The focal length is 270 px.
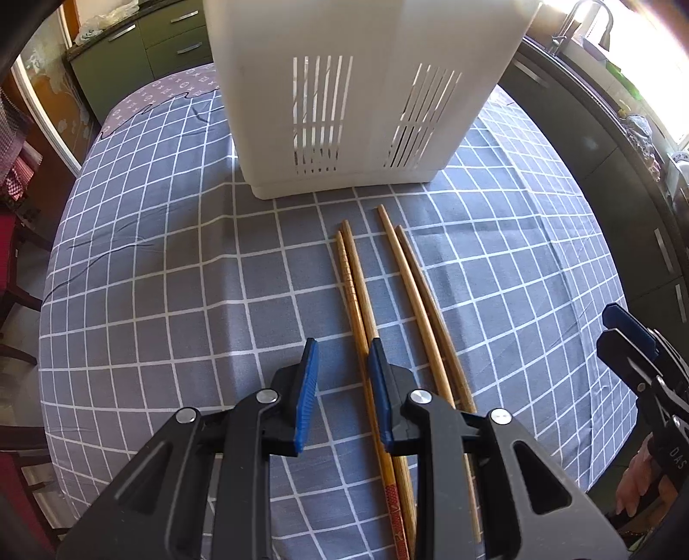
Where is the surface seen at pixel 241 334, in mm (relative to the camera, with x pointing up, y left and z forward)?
(-28, 53, 130)

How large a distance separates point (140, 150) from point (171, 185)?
0.08m

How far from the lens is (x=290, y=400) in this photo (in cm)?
7.8

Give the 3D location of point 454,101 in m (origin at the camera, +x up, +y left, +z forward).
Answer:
(0.092, -0.057, 0.103)

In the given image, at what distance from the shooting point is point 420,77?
8.8cm

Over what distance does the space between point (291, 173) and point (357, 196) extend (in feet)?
0.16

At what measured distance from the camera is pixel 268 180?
14.1 cm

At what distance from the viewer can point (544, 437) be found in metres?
0.12

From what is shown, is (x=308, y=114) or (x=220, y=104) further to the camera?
(x=220, y=104)

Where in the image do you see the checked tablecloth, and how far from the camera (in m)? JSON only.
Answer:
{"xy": [172, 280], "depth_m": 0.135}

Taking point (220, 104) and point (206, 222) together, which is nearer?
point (206, 222)

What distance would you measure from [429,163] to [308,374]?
0.14 meters

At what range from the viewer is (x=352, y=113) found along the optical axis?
4.19 inches

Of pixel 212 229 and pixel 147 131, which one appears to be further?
pixel 147 131

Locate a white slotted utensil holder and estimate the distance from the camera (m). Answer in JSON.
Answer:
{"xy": [344, 107], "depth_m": 0.102}

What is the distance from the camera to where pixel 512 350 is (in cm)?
14.4

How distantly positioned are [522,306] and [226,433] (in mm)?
187

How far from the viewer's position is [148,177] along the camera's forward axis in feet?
0.52

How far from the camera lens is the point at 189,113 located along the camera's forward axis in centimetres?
18.8
